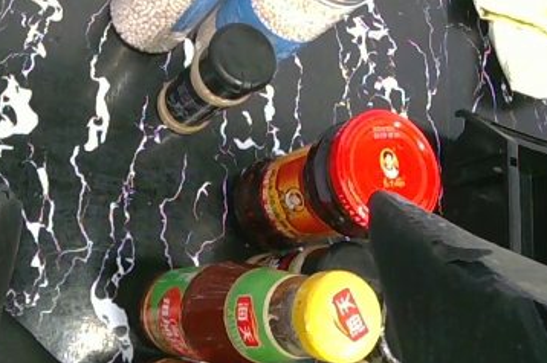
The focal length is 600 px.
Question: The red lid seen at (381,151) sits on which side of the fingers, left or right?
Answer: right

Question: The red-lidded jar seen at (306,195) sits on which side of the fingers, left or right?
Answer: right

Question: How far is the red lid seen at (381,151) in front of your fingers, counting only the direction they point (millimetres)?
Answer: 110

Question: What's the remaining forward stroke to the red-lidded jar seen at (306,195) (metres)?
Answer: 0.10

